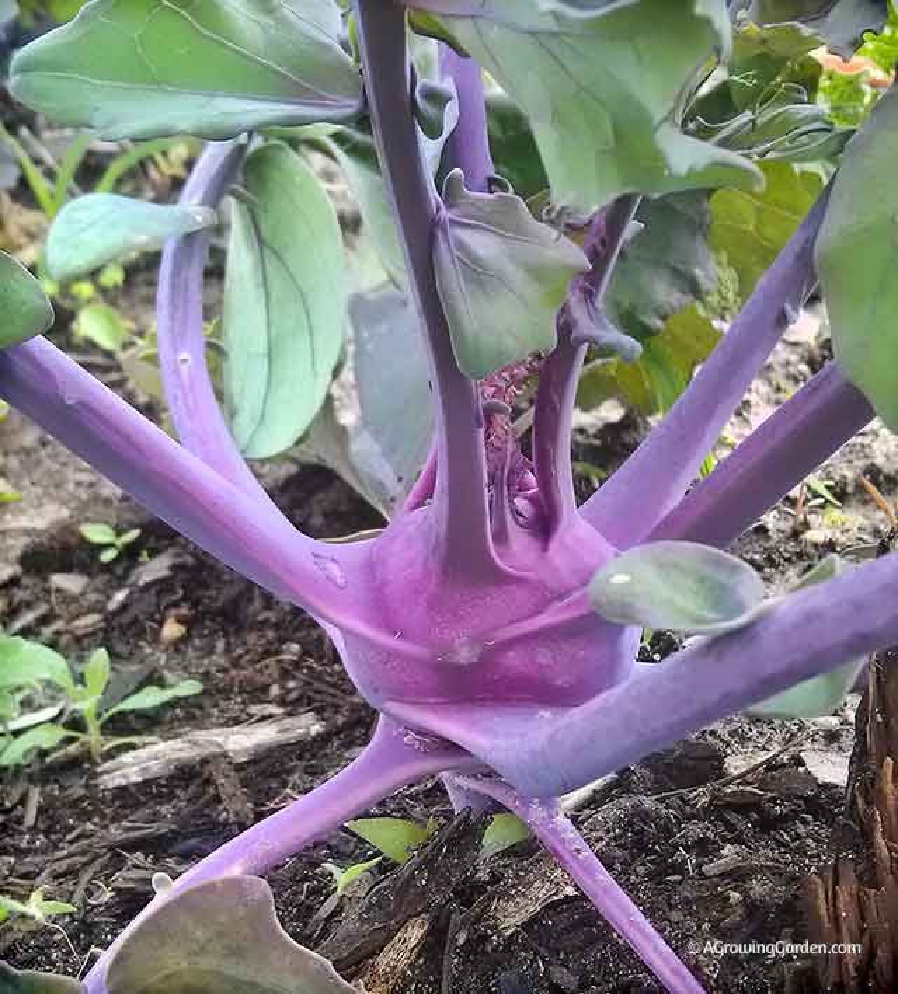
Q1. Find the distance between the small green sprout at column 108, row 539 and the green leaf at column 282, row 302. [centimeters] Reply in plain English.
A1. Best guess: 10.7 cm.

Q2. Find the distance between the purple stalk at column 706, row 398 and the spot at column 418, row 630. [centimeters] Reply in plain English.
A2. Best guess: 6.7 cm.

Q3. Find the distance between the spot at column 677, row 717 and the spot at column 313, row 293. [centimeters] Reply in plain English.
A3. Best guess: 15.8 cm.

